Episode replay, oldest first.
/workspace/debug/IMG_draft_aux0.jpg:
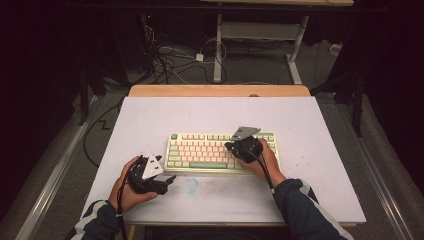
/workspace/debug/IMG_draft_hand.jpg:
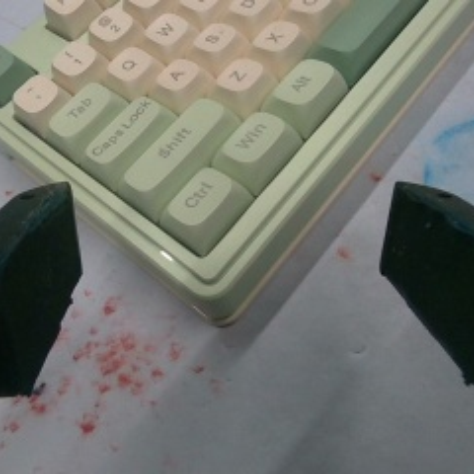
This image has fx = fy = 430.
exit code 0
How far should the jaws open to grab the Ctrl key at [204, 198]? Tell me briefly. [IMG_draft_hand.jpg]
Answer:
I'd say 21mm.
